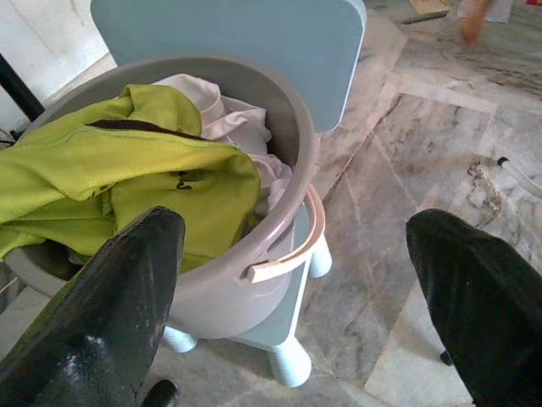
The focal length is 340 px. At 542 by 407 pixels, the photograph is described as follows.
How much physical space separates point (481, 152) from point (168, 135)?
1009 millimetres

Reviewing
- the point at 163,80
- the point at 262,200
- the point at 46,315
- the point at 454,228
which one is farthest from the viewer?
the point at 163,80

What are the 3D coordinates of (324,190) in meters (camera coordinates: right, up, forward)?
(0.161, 0.029, 1.007)

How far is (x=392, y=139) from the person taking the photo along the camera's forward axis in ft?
3.55

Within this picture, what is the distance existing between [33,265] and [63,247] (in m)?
0.06

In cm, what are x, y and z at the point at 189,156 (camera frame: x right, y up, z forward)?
(-7.4, 4.0, 31.4)

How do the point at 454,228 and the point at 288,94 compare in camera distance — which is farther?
the point at 288,94

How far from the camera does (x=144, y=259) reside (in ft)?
0.24

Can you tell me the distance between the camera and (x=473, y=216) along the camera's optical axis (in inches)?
35.63

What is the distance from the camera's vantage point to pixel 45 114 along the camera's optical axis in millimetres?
407

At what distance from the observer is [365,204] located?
0.96m

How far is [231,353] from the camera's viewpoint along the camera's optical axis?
0.78m

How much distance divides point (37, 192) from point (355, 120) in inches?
40.04

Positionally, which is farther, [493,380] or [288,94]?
[288,94]

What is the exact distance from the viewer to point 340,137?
1.11 meters

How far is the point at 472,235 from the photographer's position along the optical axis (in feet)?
0.25

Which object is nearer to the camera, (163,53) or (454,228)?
(454,228)

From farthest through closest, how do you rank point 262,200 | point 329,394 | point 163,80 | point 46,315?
point 329,394
point 163,80
point 262,200
point 46,315

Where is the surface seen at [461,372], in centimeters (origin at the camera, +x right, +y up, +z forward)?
(4.4, -3.9, 7.8)

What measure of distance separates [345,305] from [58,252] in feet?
2.10

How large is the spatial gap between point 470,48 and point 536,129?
43.1 cm

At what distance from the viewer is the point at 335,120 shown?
481mm

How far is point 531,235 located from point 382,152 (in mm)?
441
